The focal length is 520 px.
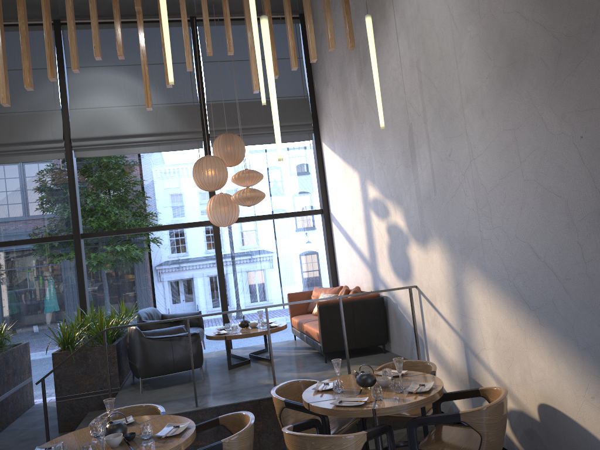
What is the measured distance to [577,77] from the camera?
2946mm

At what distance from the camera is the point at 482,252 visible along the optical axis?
4119mm

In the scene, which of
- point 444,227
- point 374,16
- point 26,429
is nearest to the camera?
point 444,227

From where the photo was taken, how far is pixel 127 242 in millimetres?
8115

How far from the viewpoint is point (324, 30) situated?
306 inches

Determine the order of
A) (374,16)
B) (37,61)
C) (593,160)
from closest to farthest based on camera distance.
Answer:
(593,160)
(374,16)
(37,61)

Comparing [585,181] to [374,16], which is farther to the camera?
[374,16]

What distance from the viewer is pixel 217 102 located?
8385mm

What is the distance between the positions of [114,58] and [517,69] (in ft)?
21.6

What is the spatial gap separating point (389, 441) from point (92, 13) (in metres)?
4.95

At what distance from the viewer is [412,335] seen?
18.6ft

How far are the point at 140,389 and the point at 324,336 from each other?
2156 mm

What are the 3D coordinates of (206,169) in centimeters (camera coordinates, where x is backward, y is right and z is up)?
(-669, -120, 71)

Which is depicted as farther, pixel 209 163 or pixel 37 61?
pixel 37 61

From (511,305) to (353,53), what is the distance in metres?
4.03

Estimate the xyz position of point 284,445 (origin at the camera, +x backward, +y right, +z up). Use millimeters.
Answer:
(-4987, -149, -2112)

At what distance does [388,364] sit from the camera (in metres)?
4.88

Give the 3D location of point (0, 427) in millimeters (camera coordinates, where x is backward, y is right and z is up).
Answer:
(-6232, -3588, -2428)

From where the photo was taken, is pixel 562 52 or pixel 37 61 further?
pixel 37 61

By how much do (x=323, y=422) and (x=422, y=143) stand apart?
268cm

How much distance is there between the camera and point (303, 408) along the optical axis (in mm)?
4055

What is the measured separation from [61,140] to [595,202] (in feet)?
24.0

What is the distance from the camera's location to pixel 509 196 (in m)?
3.69
